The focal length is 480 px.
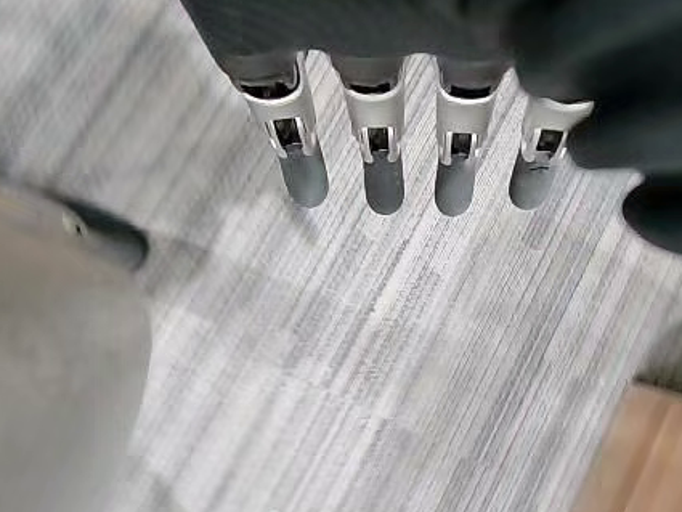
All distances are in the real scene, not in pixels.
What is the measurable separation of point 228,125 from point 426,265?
0.27 meters

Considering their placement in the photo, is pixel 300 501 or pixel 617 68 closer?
pixel 617 68

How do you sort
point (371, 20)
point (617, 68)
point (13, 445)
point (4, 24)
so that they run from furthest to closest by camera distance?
point (4, 24)
point (13, 445)
point (371, 20)
point (617, 68)

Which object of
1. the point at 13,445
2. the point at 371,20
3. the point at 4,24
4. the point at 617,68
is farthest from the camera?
the point at 4,24

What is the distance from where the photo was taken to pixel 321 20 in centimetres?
8.3

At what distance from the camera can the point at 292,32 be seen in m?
0.09

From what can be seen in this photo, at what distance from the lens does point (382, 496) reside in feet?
1.94

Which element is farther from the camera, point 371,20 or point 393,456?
point 393,456

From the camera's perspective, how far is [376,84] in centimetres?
13.2

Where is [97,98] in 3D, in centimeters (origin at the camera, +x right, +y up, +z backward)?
(-24.0, 15.7, -54.8)

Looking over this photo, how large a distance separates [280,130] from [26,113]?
0.50m

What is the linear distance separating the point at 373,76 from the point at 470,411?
0.57 metres

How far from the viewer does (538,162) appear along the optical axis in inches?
5.74

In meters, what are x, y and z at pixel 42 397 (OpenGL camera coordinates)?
(-0.101, -0.049, -0.181)

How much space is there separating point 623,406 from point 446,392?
0.940ft

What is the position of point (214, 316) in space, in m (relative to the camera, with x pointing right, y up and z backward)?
(-0.136, -0.068, -0.560)

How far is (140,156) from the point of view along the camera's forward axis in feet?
1.81

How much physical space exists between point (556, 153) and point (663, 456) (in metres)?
0.62

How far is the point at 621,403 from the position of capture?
65.5cm

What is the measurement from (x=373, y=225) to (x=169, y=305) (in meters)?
0.24

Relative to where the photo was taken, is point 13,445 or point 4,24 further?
point 4,24

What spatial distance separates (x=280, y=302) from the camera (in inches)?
22.49

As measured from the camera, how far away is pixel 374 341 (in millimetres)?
589
